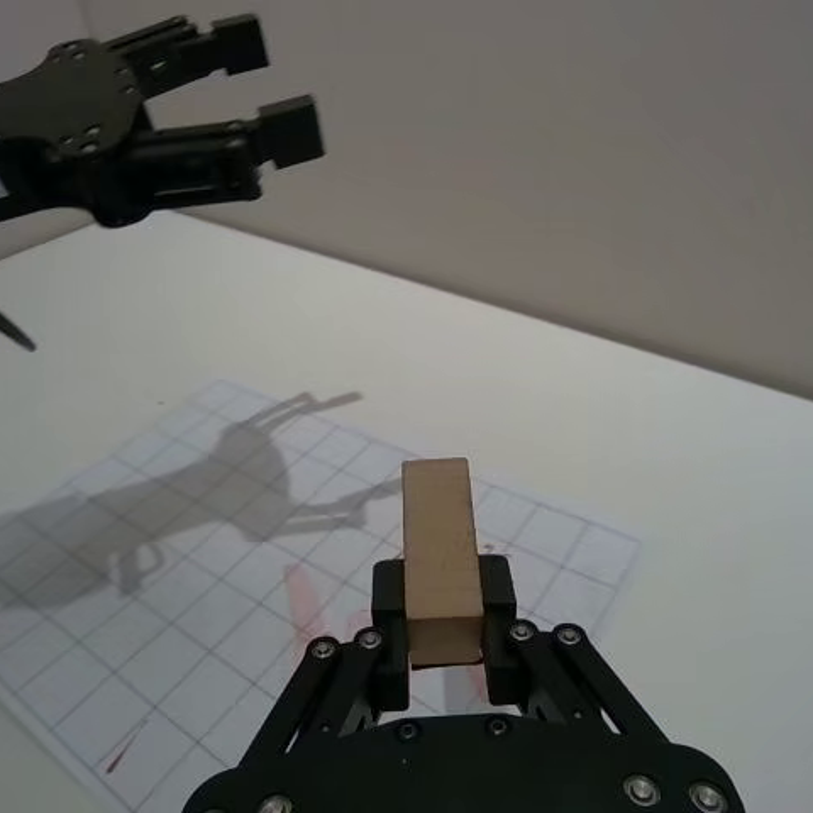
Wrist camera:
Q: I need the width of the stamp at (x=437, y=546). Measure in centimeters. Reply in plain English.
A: In reality, the stamp at (x=437, y=546) is 1.8 centimeters wide.
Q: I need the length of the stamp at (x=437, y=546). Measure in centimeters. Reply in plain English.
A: The length of the stamp at (x=437, y=546) is about 5.1 centimeters.
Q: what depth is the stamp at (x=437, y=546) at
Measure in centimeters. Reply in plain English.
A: The stamp at (x=437, y=546) appears at a camera distance of 16.6 centimeters.
